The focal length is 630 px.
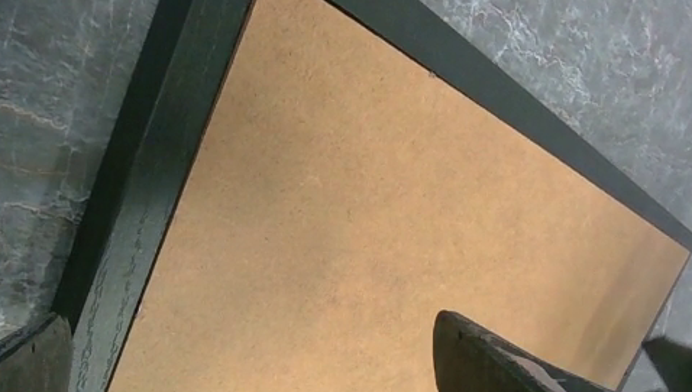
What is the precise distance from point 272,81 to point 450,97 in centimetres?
8.3

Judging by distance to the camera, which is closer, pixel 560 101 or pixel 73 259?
pixel 73 259

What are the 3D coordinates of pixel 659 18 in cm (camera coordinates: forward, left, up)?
(34.3, -15.3, 8.7)

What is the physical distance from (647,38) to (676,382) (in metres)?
0.22

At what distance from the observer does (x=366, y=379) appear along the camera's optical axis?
0.803 feet

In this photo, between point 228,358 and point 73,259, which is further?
point 228,358

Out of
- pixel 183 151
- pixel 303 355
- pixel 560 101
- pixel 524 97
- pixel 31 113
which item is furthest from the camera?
pixel 560 101

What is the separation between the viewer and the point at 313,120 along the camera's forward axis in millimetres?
188

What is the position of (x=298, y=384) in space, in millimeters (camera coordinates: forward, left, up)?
(216, 17, -66)

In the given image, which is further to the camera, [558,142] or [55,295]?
[558,142]

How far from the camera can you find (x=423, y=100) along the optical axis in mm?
223

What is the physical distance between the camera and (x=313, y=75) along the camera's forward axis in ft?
0.60

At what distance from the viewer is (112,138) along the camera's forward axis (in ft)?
0.49

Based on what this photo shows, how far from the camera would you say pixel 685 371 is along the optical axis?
0.42 metres

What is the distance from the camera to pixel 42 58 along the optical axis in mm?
134

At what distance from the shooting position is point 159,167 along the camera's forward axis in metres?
0.15

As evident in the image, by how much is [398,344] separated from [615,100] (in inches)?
6.97

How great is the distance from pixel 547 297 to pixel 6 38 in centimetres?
29.4

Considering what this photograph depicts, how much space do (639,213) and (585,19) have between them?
6.42 inches

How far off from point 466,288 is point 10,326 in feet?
0.63

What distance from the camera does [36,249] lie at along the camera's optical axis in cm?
14.4

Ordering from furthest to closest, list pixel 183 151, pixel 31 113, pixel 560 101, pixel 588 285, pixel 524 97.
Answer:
pixel 588 285, pixel 560 101, pixel 524 97, pixel 183 151, pixel 31 113

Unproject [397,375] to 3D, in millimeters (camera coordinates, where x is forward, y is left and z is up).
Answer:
(260, -21, -75)
